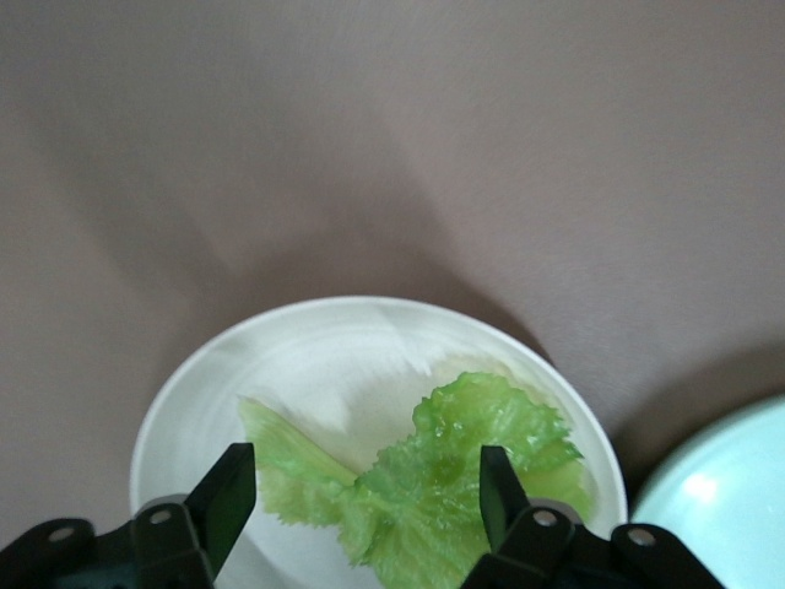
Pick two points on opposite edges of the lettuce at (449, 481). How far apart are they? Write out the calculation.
True span: about 15.2 cm
Edge pixels: (264, 503), (582, 466)
Span in the image = sqrt((582 - 264)^2 + (503 - 466)^2) = 320 px
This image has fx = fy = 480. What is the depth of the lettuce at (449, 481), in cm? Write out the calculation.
Distance from the camera = focal length * true span / span in the image = 480 * 15.2 / 320 = 22.8 cm
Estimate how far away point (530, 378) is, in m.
0.203
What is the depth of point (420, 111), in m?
0.198
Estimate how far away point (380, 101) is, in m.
0.198
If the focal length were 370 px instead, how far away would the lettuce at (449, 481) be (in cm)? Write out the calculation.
Distance from the camera = focal length * true span / span in the image = 370 * 15.2 / 320 = 17.6 cm
